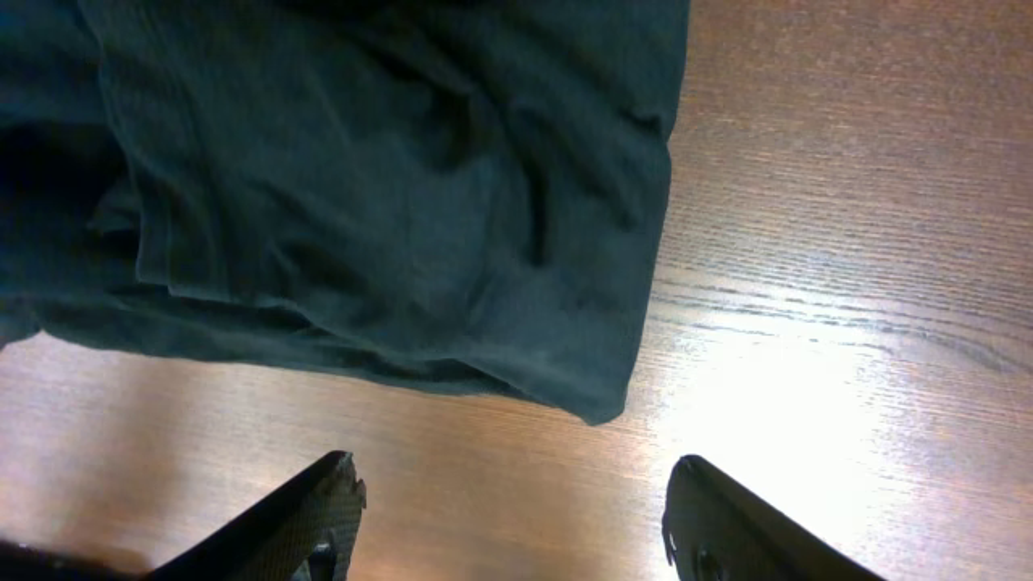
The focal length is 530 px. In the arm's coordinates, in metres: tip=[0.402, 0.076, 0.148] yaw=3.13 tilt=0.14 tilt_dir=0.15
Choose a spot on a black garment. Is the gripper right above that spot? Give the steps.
Black garment: pixel (346, 194)
Spot straight below the gripper: (559, 235)
Offset right in the image ≈ -0.085 m
Offset up in the image ≈ 0.016 m
Image right, in the arm's axes = (cos(yaw), sin(yaw)) = (cos(3.13), sin(3.13)) = (-1.000, 0.012)
Image up, in the arm's axes = (-sin(yaw), cos(yaw)) = (-0.012, -1.000)
Move = offset right × image right + offset up × image up = -0.085 × (-1.000, 0.012) + 0.016 × (-0.012, -1.000) = (0.085, -0.017) m
Target = tip + move = (0.402, 0.076) + (0.085, -0.017) = (0.487, 0.059) m
Length of the move = √(0.085² + (-0.017)²) = 0.087 m
Lined up (within 0.02 m)? 0.087 ≥ 0.02, so no
